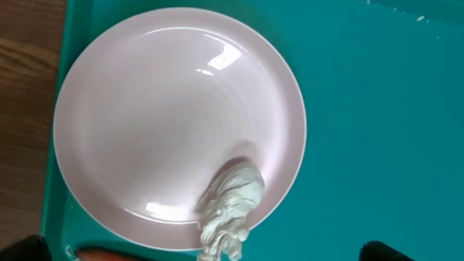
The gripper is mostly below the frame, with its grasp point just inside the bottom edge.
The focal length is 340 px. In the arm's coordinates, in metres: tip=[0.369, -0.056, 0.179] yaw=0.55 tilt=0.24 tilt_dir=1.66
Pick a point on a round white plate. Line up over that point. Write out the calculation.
Round white plate: at (180, 104)
Going straight down, the gripper lands at: (180, 120)
Gap right in the picture ≈ 0.000 m
Gap up in the picture ≈ 0.013 m
Picture right, in the arm's axes = (cos(yaw), sin(yaw)) = (cos(0.55), sin(0.55)) = (0.853, 0.523)
Picture up, in the arm's axes = (-sin(yaw), cos(yaw)) = (-0.523, 0.853)
Move = gap right × picture right + gap up × picture up = 0.000 × (0.853, 0.523) + 0.013 × (-0.523, 0.853) = (-0.007, 0.011) m
Target = tip + move = (0.369, -0.056) + (-0.007, 0.011) = (0.362, -0.045) m
Distance to move = √((-0.007)² + 0.011²) = 0.013 m
Lined up before moving (within 0.02 m)? 0.013 < 0.02, so yes
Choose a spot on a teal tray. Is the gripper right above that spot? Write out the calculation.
Teal tray: at (414, 62)
Going straight down, the gripper lands at: (180, 120)
Gap right in the picture ≈ 0.191 m
Gap up in the picture ≈ 0.046 m
Picture right, in the arm's axes = (cos(yaw), sin(yaw)) = (cos(0.55), sin(0.55)) = (0.853, 0.523)
Picture up, in the arm's axes = (-sin(yaw), cos(yaw)) = (-0.523, 0.853)
Move = gap right × picture right + gap up × picture up = 0.191 × (0.853, 0.523) + 0.046 × (-0.523, 0.853) = (0.139, 0.139) m
Target = tip + move = (0.369, -0.056) + (0.139, 0.139) = (0.508, 0.083) m
Distance to move = √(0.139² + 0.139²) = 0.197 m
Lined up (within 0.02 m)? 0.197 ≥ 0.02, so no
